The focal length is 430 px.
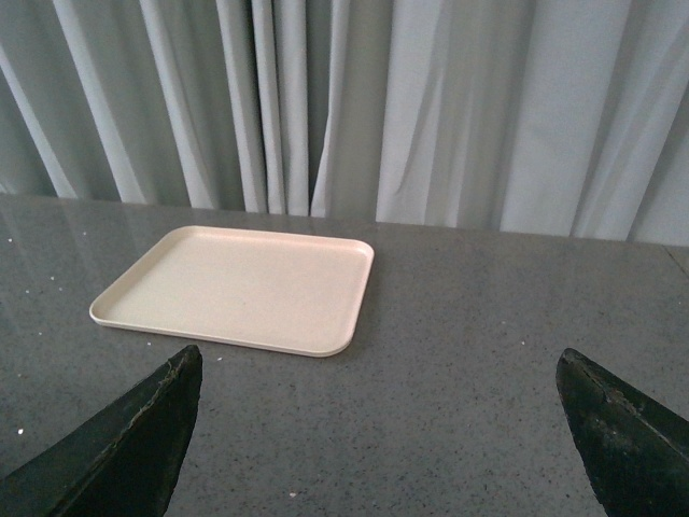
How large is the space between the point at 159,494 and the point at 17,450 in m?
0.370

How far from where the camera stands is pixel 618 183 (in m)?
0.560

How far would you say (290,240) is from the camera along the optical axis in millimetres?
630

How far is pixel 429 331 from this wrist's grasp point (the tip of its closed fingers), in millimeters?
376

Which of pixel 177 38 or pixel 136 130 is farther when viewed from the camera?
pixel 136 130

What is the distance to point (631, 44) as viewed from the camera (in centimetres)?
47.7

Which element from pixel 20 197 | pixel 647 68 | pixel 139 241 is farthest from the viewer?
pixel 20 197

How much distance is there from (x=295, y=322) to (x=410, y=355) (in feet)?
0.434

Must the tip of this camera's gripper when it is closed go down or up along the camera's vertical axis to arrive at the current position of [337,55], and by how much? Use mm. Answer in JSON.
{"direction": "up", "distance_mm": 284}

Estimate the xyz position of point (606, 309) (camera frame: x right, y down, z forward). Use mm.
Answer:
(303, 53, 492)

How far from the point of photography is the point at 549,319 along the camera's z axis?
47.8 centimetres

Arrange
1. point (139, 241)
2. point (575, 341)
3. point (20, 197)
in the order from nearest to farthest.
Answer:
point (575, 341)
point (139, 241)
point (20, 197)

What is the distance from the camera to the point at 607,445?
82 mm

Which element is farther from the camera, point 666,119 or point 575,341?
point 666,119

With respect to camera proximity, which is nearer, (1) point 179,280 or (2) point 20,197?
(1) point 179,280

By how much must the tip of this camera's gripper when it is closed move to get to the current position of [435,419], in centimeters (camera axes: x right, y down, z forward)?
(7.0, 11.2, 26.8)

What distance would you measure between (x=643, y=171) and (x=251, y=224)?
0.554m

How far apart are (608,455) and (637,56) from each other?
21.88 inches

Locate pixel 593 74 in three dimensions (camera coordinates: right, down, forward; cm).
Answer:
(28.7, -21.8, 49.1)

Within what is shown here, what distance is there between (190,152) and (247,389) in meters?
0.431

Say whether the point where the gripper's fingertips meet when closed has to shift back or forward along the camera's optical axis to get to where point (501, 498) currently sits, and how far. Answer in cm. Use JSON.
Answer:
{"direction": "forward", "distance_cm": 20.8}

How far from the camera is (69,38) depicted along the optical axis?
0.601 metres

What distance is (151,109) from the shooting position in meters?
0.680

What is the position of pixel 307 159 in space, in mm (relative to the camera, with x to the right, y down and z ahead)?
(-57, -156, 645)

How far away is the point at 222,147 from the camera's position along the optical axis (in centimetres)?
68.8

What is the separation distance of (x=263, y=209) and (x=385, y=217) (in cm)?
20.7

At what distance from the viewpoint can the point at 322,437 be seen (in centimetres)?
35.4
